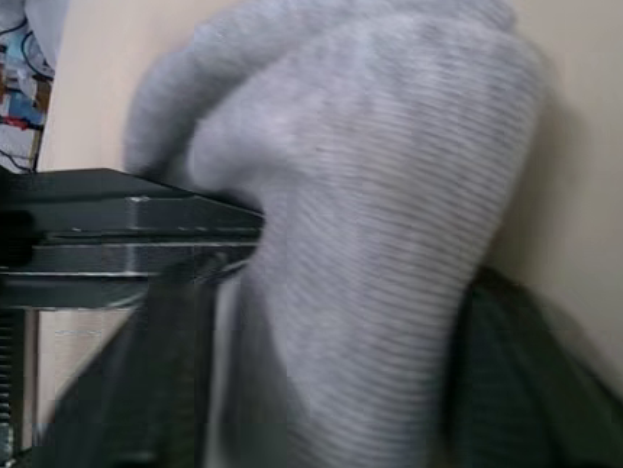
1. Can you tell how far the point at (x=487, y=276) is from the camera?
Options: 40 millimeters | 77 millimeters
77 millimeters
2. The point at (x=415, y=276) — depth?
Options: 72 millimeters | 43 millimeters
72 millimeters
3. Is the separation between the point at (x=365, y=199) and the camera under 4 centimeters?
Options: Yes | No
No
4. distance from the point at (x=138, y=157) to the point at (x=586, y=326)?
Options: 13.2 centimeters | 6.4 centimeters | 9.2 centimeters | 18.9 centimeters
9.2 centimeters
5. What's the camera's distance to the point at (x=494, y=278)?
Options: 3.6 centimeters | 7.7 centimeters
7.7 centimeters
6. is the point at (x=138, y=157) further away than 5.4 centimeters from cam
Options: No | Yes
Yes
